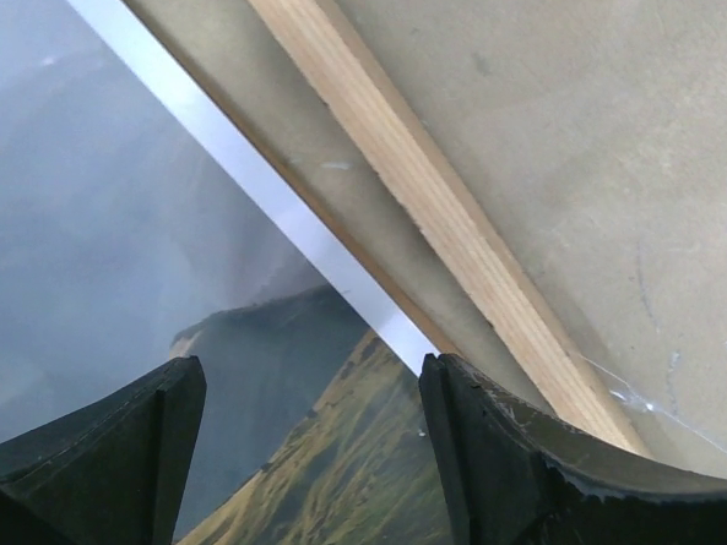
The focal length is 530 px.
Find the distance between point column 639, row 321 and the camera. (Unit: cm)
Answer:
18.9 centimetres
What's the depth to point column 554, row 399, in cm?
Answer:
19.1 centimetres
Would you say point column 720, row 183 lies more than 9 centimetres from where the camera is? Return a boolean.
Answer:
True
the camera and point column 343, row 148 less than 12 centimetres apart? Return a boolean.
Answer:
False
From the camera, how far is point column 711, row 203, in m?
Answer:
0.177 metres
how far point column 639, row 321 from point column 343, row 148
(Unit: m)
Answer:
0.120 metres
